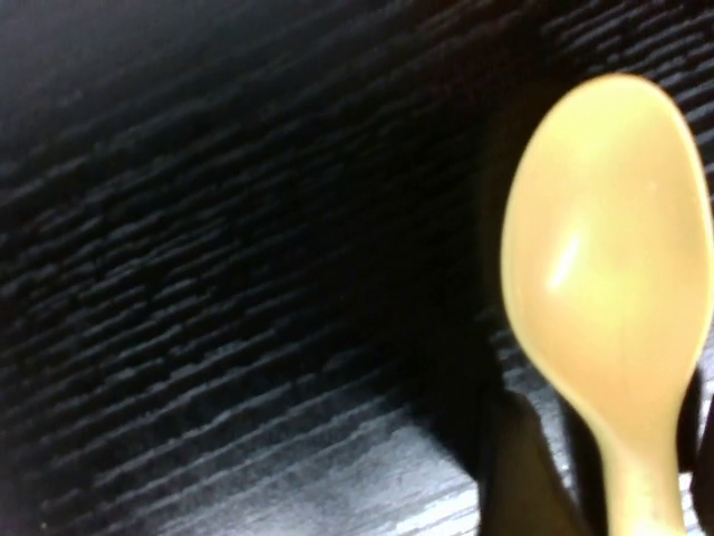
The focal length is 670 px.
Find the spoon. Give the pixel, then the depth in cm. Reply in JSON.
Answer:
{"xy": [609, 256], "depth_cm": 10.6}

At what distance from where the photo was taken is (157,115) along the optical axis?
0.122 m

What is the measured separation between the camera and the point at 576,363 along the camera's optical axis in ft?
0.345

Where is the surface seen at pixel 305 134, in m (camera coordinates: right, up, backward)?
(-0.009, 0.026, -0.123)

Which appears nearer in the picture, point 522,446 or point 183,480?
point 522,446

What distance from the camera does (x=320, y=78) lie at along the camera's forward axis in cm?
12.1

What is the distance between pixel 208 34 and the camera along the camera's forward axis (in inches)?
4.79

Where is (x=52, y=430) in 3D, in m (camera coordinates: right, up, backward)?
(-0.058, -0.030, -0.132)

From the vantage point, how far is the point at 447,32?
121mm

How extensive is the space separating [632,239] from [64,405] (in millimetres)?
107

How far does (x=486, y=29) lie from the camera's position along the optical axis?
0.121m

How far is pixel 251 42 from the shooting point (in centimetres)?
12.1

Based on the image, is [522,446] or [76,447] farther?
[76,447]

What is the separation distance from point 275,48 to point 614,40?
6.1cm

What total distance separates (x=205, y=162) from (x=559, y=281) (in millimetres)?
65

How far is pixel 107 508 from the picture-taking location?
0.136 meters
